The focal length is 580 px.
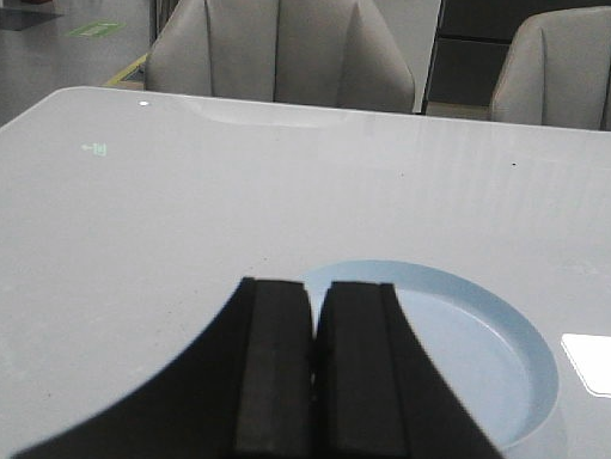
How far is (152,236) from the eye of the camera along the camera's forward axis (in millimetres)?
500

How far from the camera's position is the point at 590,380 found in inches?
15.16

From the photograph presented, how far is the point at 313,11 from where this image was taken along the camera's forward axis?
110.1 centimetres

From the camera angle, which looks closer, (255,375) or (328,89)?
(255,375)

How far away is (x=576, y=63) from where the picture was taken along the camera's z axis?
40.81 inches

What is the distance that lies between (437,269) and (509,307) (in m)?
0.06

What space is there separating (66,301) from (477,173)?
478 millimetres

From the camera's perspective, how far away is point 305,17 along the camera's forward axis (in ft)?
3.63

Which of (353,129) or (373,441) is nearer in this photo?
(373,441)

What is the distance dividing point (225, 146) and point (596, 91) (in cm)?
73.6

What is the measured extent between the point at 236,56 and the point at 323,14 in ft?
0.61

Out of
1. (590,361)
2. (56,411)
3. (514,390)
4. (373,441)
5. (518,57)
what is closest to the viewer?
(373,441)

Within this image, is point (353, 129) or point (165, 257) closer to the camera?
point (165, 257)

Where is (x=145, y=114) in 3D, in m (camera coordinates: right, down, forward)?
(-0.215, -0.155, 0.785)

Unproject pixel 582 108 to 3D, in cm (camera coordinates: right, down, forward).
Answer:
(50.7, -22.2, 105.6)

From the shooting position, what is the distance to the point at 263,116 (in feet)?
2.69

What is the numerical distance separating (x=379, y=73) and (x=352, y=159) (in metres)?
0.42

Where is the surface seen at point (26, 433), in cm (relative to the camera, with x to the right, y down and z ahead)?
(-14.3, 10.4, 31.4)

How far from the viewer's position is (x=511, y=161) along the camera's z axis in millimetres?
741

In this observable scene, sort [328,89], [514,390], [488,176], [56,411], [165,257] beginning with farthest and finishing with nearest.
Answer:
1. [328,89]
2. [488,176]
3. [165,257]
4. [514,390]
5. [56,411]

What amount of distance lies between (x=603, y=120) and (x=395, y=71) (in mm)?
398

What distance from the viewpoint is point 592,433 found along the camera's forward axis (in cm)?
34.5

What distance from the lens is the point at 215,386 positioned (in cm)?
8.1
